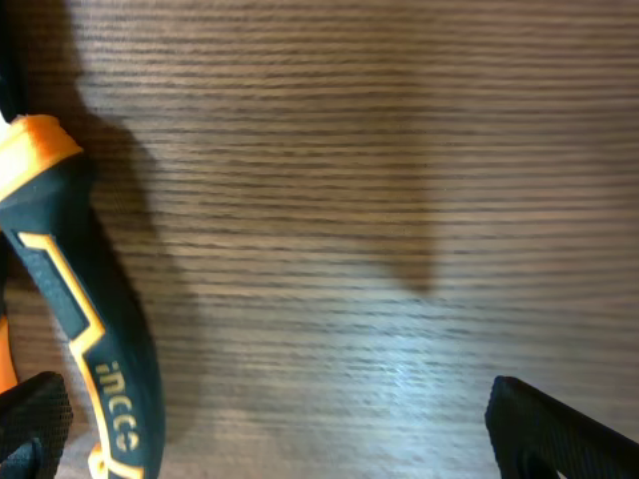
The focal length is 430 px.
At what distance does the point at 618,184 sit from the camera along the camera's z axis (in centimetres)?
11.5

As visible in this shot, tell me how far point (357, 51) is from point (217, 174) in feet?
0.142

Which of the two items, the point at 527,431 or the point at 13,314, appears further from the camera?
the point at 13,314

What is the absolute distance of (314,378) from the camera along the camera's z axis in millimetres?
127

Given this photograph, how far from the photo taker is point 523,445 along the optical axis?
86 millimetres

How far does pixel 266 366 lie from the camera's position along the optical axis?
124 millimetres

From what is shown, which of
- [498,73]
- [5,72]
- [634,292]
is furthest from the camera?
[634,292]

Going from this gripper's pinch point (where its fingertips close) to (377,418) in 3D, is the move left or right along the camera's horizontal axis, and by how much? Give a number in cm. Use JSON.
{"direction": "right", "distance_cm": 2.6}

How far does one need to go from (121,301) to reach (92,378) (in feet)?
0.063

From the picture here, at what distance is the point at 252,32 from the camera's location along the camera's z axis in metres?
0.094

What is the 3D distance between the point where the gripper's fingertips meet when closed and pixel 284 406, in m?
0.038

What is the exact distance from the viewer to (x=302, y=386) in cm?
12.7

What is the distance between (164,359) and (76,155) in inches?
2.44

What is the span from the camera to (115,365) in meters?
0.097

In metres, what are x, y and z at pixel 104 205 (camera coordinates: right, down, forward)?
(-0.054, -0.009, 0.104)

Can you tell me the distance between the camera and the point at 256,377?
0.409 feet

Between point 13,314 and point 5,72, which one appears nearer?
point 5,72

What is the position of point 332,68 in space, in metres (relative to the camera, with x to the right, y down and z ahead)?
(0.003, -0.039, 0.099)

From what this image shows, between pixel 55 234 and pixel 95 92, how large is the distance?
34 millimetres

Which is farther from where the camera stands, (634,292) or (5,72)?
(634,292)

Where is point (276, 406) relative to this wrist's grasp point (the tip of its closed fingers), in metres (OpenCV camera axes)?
(-0.004, 0.016, 0.034)

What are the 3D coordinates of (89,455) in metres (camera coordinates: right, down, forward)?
(-0.066, 0.062, 0.118)

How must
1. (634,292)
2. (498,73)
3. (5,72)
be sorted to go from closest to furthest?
(5,72) < (498,73) < (634,292)

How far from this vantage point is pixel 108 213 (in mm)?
105

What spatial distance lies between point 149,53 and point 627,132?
0.115m

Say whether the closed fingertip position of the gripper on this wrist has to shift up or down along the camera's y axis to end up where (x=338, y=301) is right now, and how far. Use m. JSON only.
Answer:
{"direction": "up", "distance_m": 0.018}

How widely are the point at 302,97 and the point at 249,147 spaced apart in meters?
0.017
